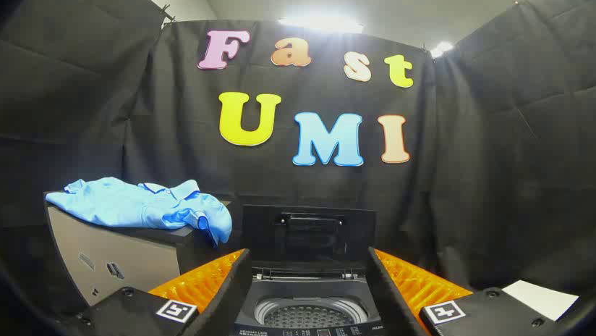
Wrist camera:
is the surface at (x=207, y=107) behind the washing machine at (x=309, y=331) depth-wise
(Y/N)

Y

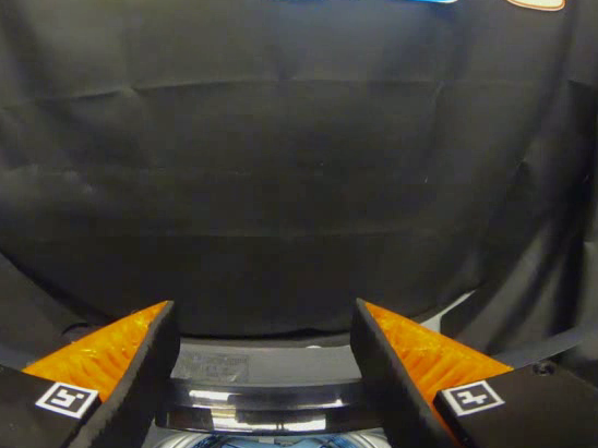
is the surface at (x=327, y=279) behind the surface at (x=18, y=193) depth-wise
(Y/N)

Y

